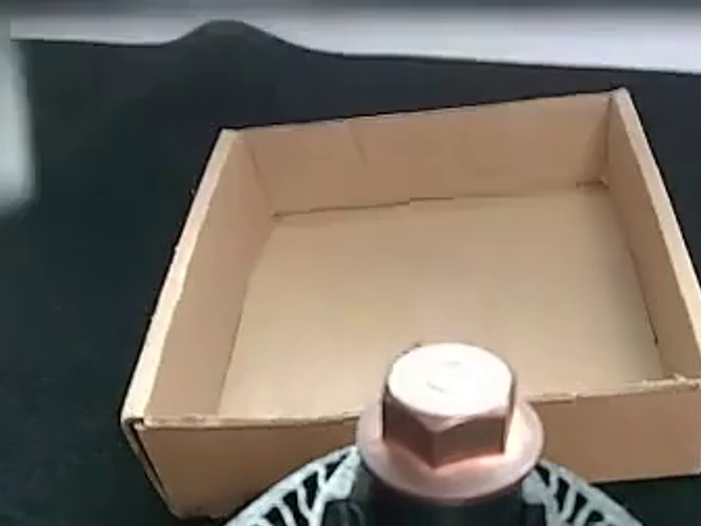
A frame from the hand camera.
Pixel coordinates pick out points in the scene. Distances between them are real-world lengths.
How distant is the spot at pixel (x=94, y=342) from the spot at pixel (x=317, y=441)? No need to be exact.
About 0.13 m, straight-line.
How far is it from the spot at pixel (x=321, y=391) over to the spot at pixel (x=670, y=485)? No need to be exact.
Looks like 0.11 m.
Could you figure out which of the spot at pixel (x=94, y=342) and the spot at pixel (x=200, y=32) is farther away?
The spot at pixel (x=200, y=32) is the farther one.
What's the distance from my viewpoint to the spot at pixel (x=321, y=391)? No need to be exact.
Close to 0.31 m.
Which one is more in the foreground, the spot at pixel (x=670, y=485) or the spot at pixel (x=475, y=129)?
It looks like the spot at pixel (x=670, y=485) is nearer.
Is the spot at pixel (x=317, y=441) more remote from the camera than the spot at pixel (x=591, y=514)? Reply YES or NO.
YES.
